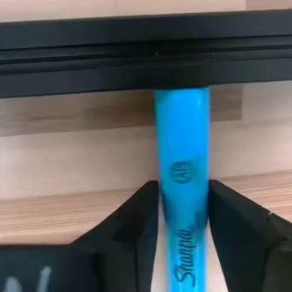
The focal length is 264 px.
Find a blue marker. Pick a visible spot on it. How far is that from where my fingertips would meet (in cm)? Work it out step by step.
Where the fingertips would meet: at (184, 194), depth ≈ 11.0 cm
Blue marker: at (182, 129), depth ≈ 8.3 cm
Ahead = object depth − fingertip depth = 8.3 − 11.0 = -2.7 cm
Right of the fingertips ≈ -0.3 cm
Down from the fingertips ≈ -2.5 cm
Distance = √(ahead² + right² + down²) = √((-2.7)² + (-0.3)² + (-2.5)²) = 3.7 cm
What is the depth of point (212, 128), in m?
0.100
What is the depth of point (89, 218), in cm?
10.9
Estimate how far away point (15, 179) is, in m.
0.100
